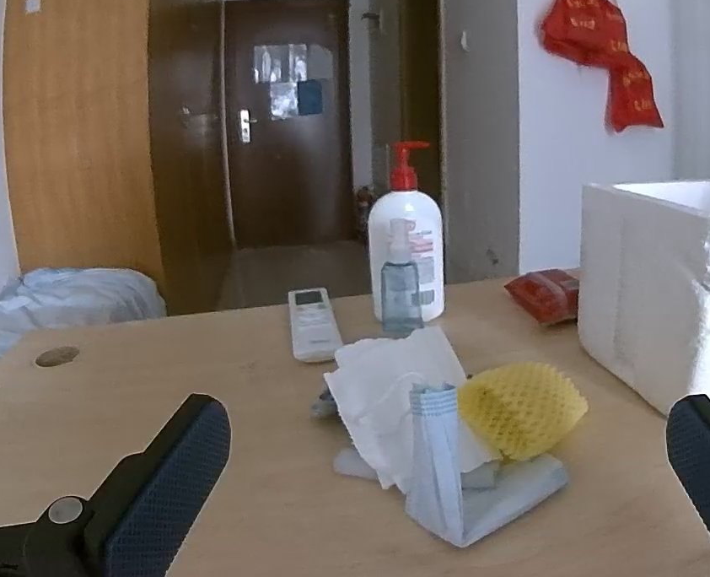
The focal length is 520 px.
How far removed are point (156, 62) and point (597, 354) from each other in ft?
5.698

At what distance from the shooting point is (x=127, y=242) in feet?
5.434

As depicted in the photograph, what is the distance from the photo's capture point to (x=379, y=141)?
3800 millimetres

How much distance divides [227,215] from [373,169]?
120.8cm

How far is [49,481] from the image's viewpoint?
320 millimetres

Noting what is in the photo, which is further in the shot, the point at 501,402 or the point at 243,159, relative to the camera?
the point at 243,159

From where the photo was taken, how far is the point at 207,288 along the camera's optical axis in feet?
8.575

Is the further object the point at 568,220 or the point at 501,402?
the point at 568,220

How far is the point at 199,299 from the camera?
2343 mm

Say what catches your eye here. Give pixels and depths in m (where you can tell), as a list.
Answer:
- white remote (313,322): 0.548 m
- red packet (541,293): 0.540 m
- pump bottle (400,253): 0.490 m
- grey-blue folded cloth (477,493): 0.287 m
- white styrofoam box (706,304): 0.280 m
- yellow foam net (521,409)

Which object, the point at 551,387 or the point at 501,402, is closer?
the point at 501,402

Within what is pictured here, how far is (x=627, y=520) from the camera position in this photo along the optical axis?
0.246 metres

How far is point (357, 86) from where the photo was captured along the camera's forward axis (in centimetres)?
396.4

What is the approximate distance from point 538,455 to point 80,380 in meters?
0.436

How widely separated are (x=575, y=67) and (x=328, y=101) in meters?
2.668

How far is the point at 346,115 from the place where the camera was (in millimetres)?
4022

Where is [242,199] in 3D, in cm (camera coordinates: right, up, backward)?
(-91.9, 69.6, -407.9)

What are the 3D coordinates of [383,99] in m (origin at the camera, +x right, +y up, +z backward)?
(0.178, 1.357, -3.582)
